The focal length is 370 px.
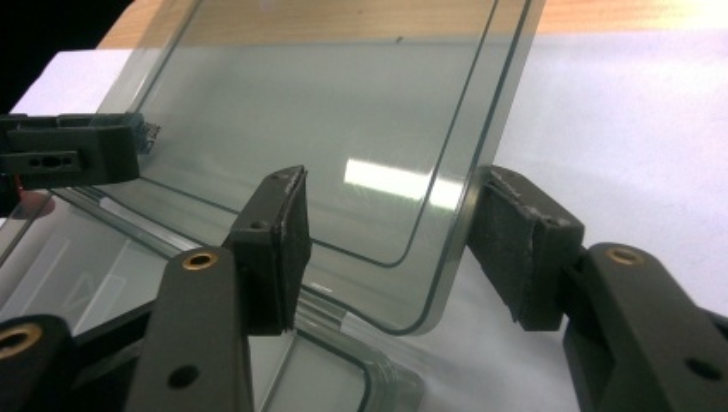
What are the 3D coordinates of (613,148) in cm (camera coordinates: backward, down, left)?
(-11.3, -1.8, -7.7)

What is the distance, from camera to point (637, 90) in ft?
0.388

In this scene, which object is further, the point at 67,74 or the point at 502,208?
the point at 67,74

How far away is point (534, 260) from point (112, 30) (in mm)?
497

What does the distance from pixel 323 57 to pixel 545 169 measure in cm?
12.3

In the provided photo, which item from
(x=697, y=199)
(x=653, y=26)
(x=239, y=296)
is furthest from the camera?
(x=653, y=26)

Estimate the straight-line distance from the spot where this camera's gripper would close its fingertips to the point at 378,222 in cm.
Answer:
0.9

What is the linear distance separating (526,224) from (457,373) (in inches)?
2.15

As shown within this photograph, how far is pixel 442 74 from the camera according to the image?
14.6 cm

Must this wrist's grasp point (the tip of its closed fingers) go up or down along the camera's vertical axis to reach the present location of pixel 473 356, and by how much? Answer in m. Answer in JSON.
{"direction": "down", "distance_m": 0.036}

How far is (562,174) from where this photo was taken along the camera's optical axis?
0.383 feet

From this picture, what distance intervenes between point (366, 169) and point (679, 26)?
0.133 m

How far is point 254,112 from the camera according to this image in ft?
0.635

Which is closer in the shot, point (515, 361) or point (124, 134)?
point (515, 361)

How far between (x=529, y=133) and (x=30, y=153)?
18.2 cm

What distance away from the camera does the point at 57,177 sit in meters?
0.148

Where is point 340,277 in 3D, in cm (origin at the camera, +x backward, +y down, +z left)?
(-11.6, 2.2, 0.7)

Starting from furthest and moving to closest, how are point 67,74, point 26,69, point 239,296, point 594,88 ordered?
point 26,69 → point 67,74 → point 594,88 → point 239,296

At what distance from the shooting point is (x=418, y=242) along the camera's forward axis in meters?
0.107

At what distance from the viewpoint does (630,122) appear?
4.51 inches

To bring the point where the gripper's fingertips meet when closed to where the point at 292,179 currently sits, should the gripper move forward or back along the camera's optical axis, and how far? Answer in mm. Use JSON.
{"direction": "back", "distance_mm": 19}

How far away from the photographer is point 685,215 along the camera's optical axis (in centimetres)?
9.8

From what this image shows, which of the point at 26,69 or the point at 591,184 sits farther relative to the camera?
the point at 26,69

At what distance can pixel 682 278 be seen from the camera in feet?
0.305

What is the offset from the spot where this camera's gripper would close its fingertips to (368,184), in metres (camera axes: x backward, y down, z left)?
(-0.021, -0.014, 0.007)

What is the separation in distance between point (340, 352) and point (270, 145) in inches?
3.99

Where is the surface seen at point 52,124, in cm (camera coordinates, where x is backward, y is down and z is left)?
(-18.9, -4.2, 15.9)
